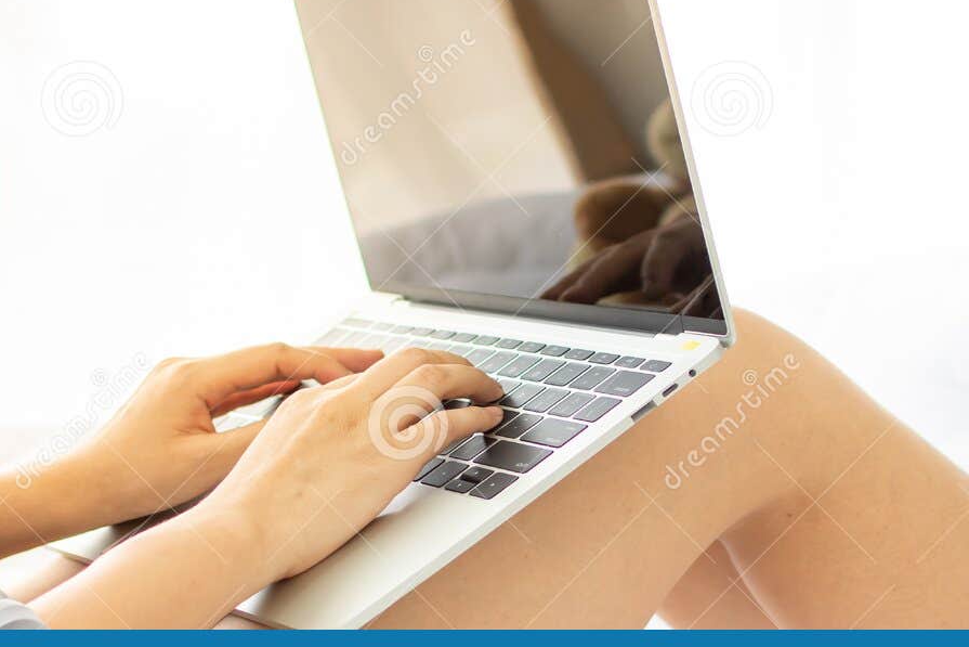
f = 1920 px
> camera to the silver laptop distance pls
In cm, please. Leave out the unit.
97.2
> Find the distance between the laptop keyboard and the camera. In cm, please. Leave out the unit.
87.9
